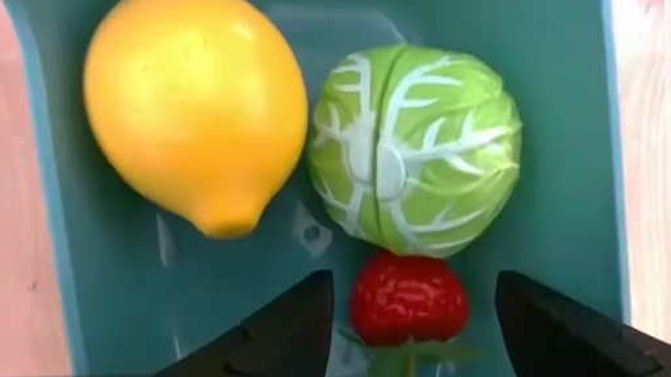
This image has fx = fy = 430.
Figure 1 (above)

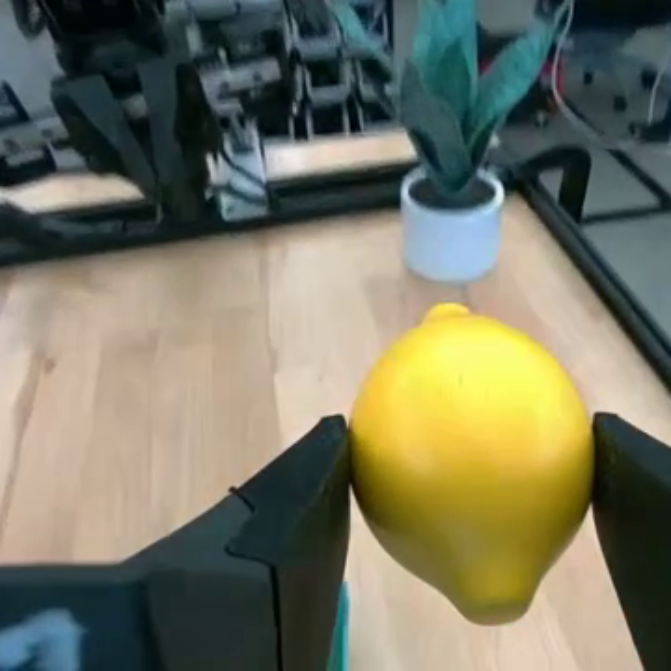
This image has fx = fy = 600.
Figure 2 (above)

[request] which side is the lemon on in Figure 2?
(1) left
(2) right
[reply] 2
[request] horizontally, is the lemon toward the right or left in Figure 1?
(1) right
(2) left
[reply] 2
